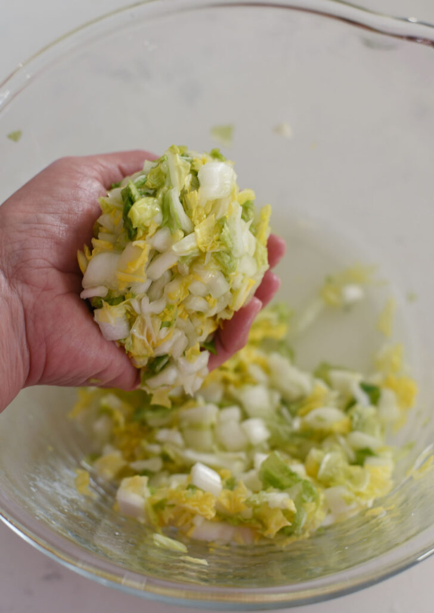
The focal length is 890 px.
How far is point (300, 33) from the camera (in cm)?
47.1
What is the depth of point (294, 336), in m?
0.503
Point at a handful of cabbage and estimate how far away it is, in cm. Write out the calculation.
Location: (173, 265)
Edges: (153, 401), (199, 154)
Span in the image = sqrt((199 - 153)^2 + (401 - 154)^2) = 251 px
Actual span ≈ 10.5 cm
Distance = focal length * actual span / span in the image = 890 * 10.5 / 251 = 37.2 cm
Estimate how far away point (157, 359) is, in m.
0.397
